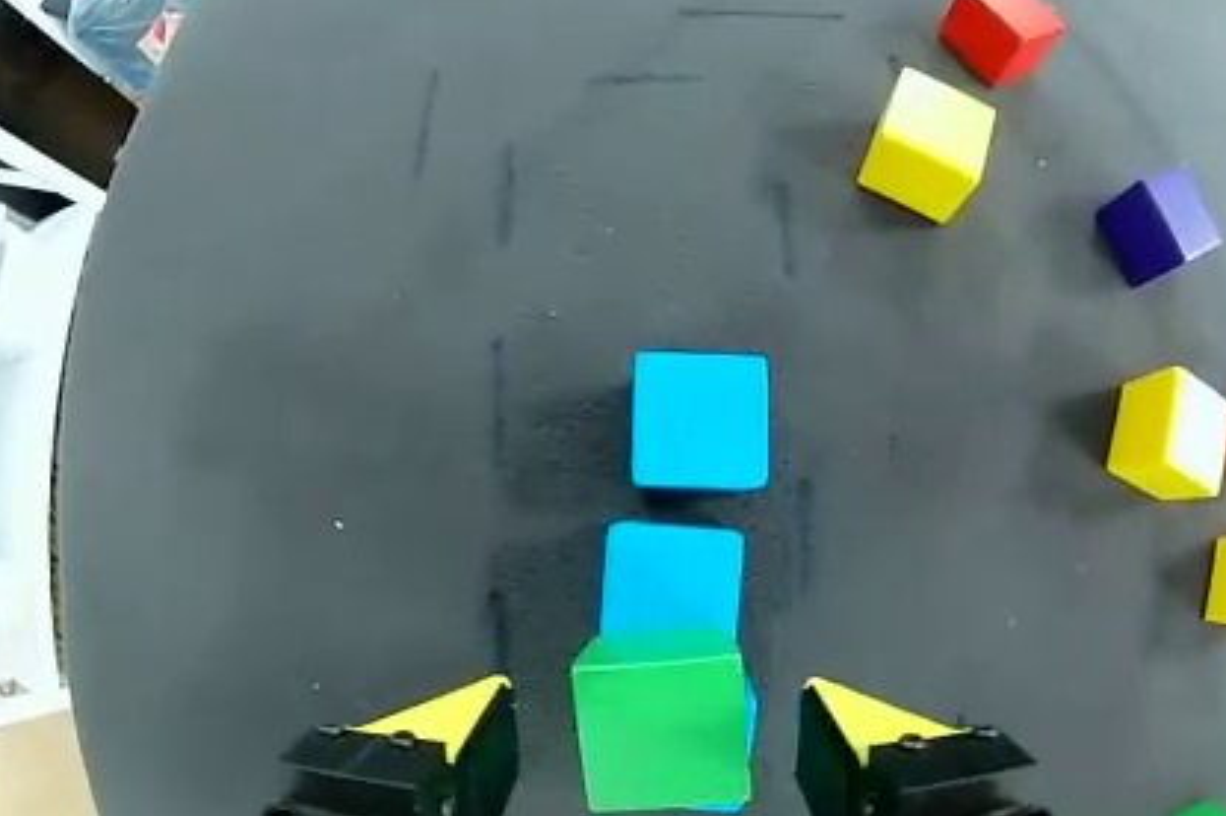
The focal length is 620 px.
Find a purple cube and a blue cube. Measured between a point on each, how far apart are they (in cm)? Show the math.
Purple cube: at (1162, 226), depth ≈ 13.7 cm
Blue cube: at (701, 403), depth ≈ 13.7 cm
Difference across the image ≈ 16.1 cm
Depth difference = 13.7 - 13.7 = 0.0 cm
Straight-line distance = √(difference across the image² + depth difference²) = √(16.1² + 0.0²) = 16.1 cm
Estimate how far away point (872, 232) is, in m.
0.170
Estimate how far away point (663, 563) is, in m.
0.134
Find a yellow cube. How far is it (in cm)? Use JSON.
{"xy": [926, 161], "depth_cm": 14.4}
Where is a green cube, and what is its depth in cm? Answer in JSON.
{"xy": [657, 693], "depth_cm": 10.3}
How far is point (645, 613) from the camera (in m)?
0.133
